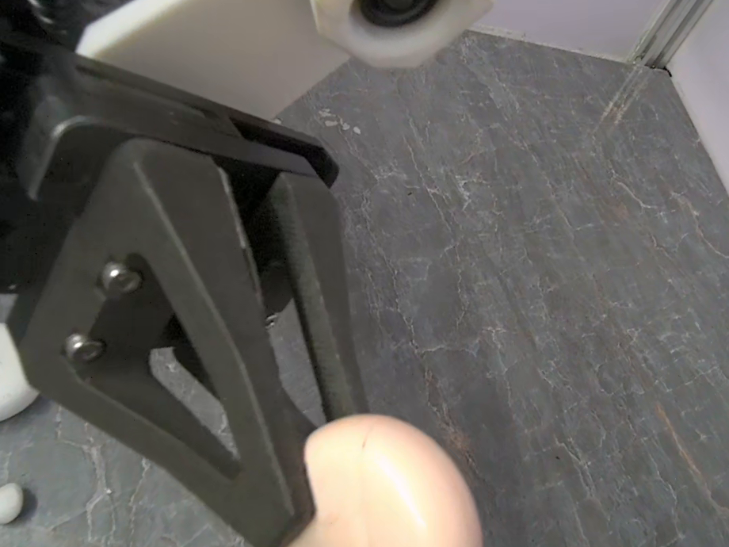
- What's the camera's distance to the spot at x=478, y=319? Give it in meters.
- It's about 0.385 m away.
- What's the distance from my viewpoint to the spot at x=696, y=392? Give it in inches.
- 15.3 in or so.
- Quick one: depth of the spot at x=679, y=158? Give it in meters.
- Estimated at 0.549 m.
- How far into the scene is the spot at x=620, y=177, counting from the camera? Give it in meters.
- The spot at x=620, y=177 sits about 0.510 m away.
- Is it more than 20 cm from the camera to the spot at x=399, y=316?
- Yes
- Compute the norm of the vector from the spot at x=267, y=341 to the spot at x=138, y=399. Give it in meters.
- I get 0.038 m.
